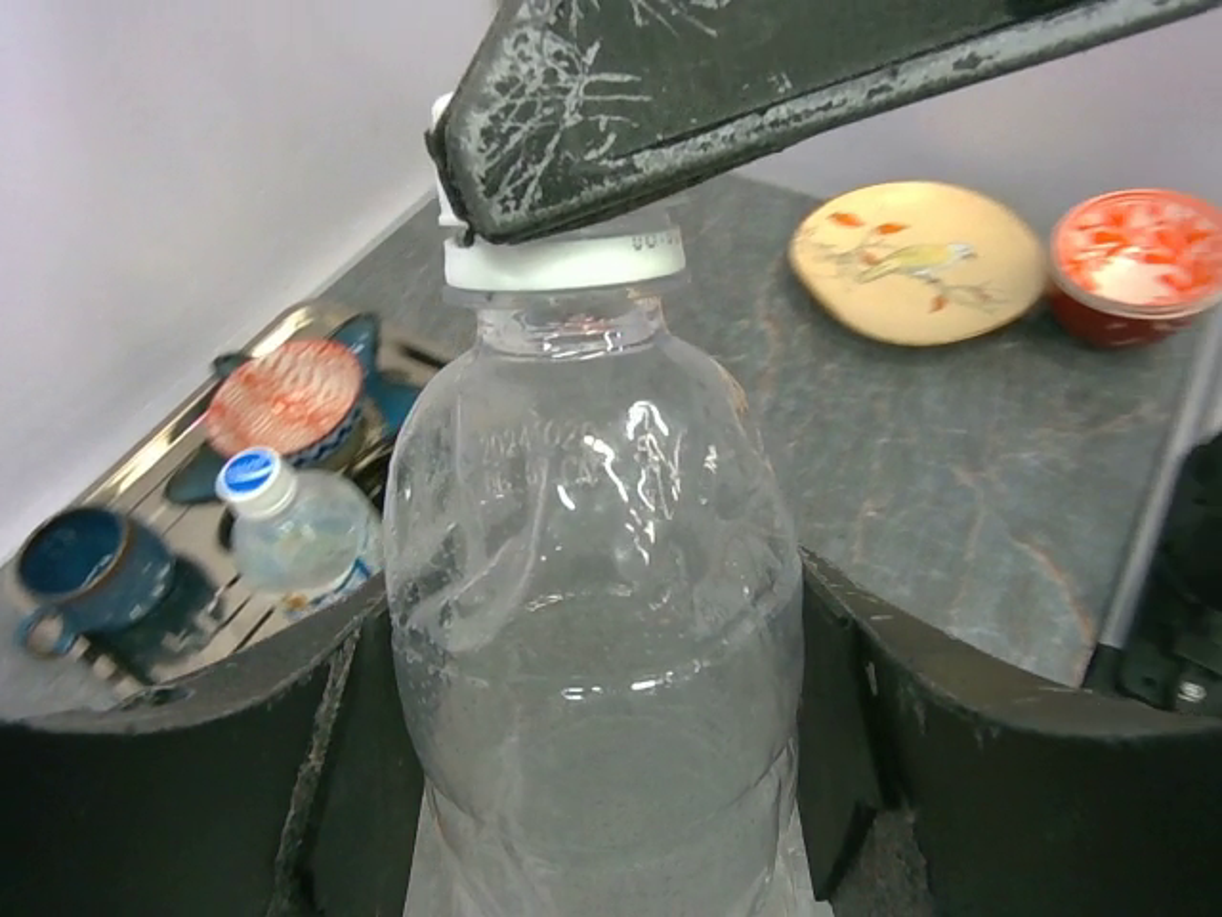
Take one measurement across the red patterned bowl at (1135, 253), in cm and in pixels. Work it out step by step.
True size ≈ 12.0 cm
Edge pixels: (1137, 190), (1137, 344)
Size in the image = 344 − 190 = 154 px
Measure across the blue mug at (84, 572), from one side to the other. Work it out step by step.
True size ≈ 9.1 cm
Edge pixels: (59, 514), (110, 631)
Size in the image = √((110 − 59)² + (631 − 514)²) = 128 px
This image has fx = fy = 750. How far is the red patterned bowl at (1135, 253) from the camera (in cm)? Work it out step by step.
Distance from the camera = focal length × true size / size in the image = 750 × 12.0 / 154 = 58.4 cm
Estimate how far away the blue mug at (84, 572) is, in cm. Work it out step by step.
Distance from the camera = focal length × true size / size in the image = 750 × 9.1 / 128 = 53.3 cm
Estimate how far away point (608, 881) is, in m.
0.098
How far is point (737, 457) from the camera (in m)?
0.101
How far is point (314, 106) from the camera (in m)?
0.686
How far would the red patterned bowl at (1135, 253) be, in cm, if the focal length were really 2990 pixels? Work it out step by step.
Distance from the camera = focal length × true size / size in the image = 2990 × 12.0 / 154 = 233.0 cm
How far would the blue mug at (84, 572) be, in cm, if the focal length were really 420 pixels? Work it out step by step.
Distance from the camera = focal length × true size / size in the image = 420 × 9.1 / 128 = 29.9 cm
